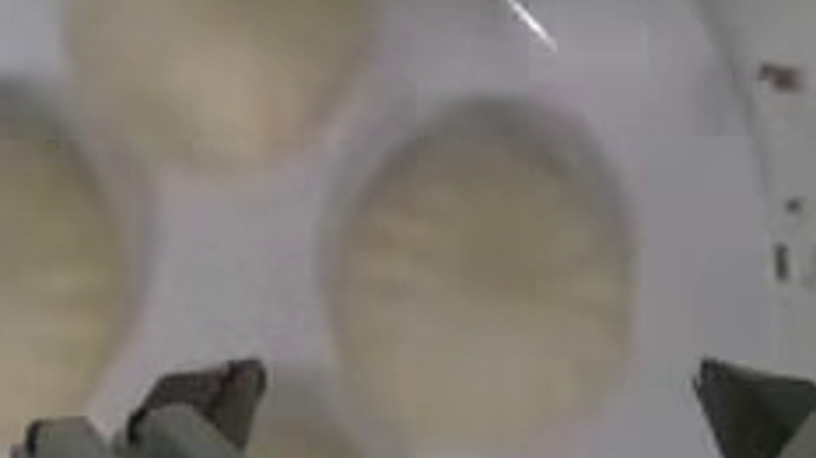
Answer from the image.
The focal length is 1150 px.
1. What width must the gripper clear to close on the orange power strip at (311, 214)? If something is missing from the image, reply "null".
null
